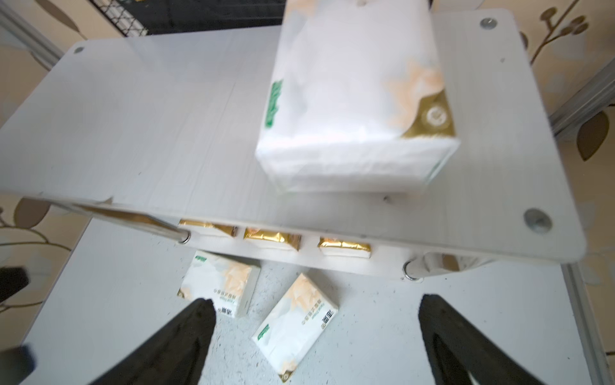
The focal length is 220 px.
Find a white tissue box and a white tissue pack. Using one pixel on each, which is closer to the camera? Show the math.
White tissue box: at (218, 278), depth ≈ 42.8 cm
White tissue pack: at (357, 130), depth ≈ 9.1 cm
Depths: 9.1 < 42.8
Closer: white tissue pack
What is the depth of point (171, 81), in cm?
22.7
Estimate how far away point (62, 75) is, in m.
0.265
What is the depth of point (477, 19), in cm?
18.6
